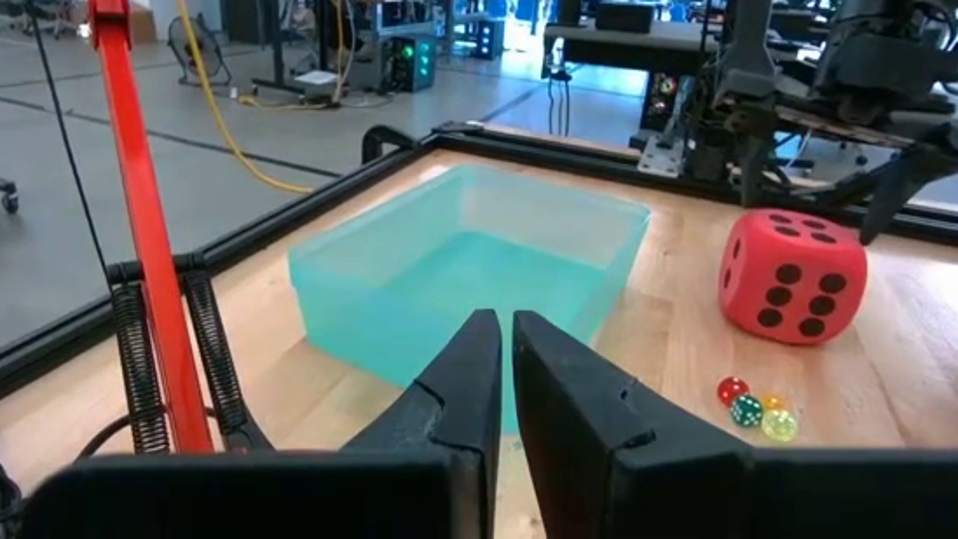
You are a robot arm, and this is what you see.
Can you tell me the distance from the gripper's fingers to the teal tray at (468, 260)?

about 40.6 centimeters

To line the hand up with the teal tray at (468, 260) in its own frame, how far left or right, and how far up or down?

0.3 centimeters right, then 14.6 centimeters down

